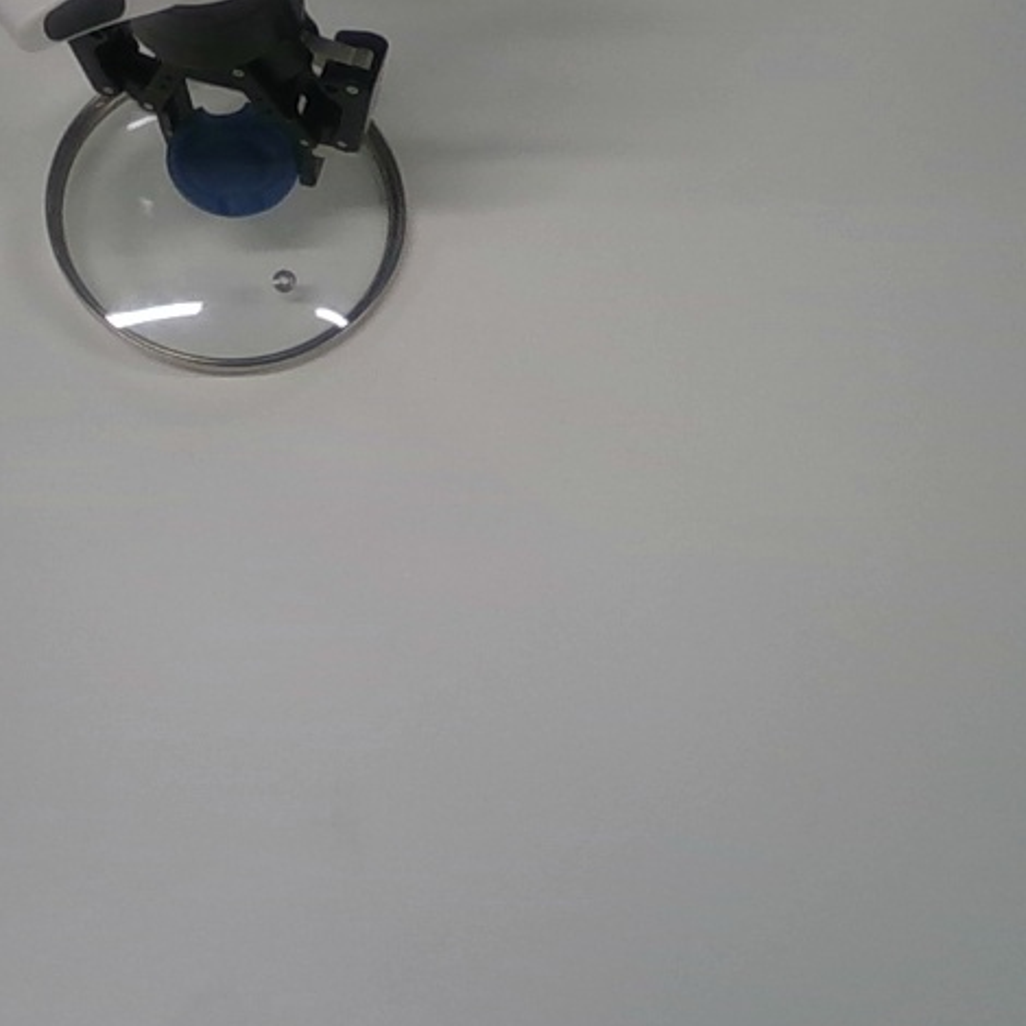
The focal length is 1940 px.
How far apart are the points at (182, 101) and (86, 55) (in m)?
0.062
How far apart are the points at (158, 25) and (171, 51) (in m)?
0.016
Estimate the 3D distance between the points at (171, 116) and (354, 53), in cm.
11.6
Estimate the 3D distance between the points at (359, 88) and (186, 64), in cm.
7.4
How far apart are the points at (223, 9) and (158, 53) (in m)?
0.046
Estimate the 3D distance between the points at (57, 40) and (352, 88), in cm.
13.9
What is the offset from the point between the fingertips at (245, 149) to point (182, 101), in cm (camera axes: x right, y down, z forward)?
-2.8, -2.0, -1.6
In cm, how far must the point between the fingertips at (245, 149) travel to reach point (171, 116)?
4.2
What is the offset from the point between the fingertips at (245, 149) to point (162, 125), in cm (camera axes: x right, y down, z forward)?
-3.6, -0.8, -2.3
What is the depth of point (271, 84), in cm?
82.7
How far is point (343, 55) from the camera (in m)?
0.810
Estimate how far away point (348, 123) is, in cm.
83.6
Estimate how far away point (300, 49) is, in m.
0.802
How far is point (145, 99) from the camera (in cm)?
86.6
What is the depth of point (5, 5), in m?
0.704
